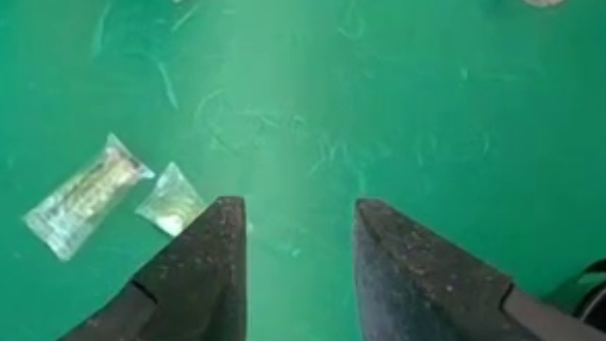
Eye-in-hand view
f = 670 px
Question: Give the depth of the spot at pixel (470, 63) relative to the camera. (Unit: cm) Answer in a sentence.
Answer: The spot at pixel (470, 63) has a depth from the camera of 49.7 cm.

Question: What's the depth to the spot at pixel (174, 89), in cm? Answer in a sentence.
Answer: From the viewpoint of this photo, the spot at pixel (174, 89) is 43.9 cm away.

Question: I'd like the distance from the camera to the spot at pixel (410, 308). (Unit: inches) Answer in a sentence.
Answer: Measured from the camera, the spot at pixel (410, 308) is 3.3 in away.

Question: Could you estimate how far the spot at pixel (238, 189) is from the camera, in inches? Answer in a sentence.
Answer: The distance from the camera to the spot at pixel (238, 189) is 17.4 in.

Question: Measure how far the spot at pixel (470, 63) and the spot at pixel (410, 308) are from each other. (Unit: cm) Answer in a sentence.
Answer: Between the spot at pixel (470, 63) and the spot at pixel (410, 308), the distance is 43.9 cm.

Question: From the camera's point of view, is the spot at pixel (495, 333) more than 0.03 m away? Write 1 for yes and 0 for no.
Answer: 1

